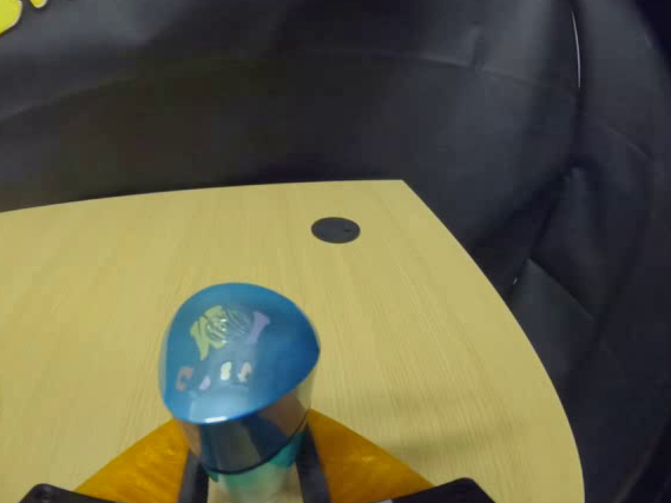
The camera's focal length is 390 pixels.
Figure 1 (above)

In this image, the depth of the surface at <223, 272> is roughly 15.9 inches.
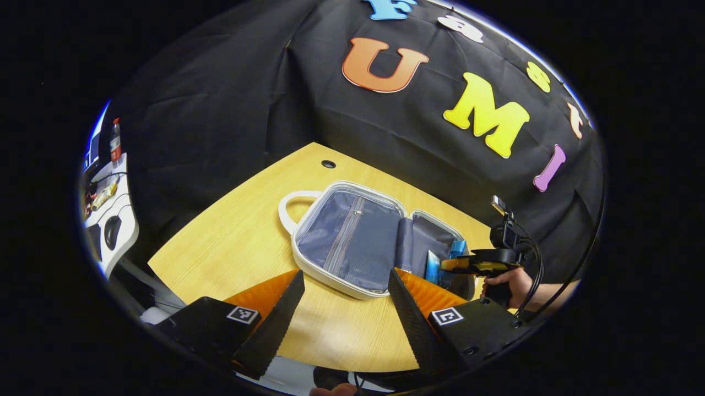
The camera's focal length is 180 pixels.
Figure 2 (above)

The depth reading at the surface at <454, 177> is 24.0 inches.
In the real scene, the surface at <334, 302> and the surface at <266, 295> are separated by 7.9 inches, point to point.
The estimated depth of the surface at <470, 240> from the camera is 20.8 inches.
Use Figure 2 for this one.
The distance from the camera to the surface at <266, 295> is 3.6 inches.
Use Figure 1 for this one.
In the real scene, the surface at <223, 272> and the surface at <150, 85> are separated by 14.9 inches, point to point.
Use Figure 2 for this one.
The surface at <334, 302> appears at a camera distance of 9.7 inches.
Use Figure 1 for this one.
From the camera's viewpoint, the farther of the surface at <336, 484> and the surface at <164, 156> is the surface at <164, 156>.
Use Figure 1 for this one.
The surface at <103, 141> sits 21.6 inches from the camera.
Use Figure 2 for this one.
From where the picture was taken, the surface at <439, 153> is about 22.6 inches away.
